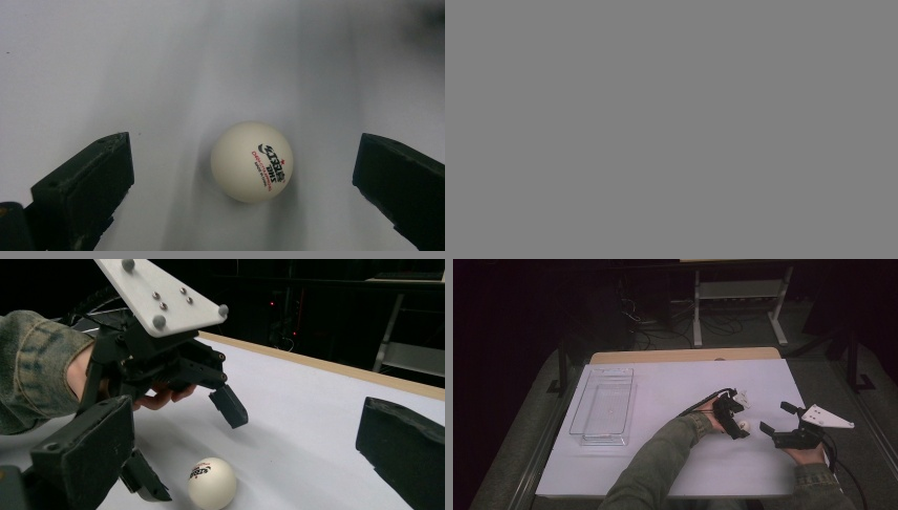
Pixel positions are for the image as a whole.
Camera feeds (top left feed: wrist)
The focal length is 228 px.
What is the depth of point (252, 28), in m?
0.18
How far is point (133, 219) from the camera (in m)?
0.12
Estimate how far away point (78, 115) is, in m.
0.15
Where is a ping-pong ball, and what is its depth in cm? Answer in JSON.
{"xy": [251, 161], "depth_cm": 9.2}
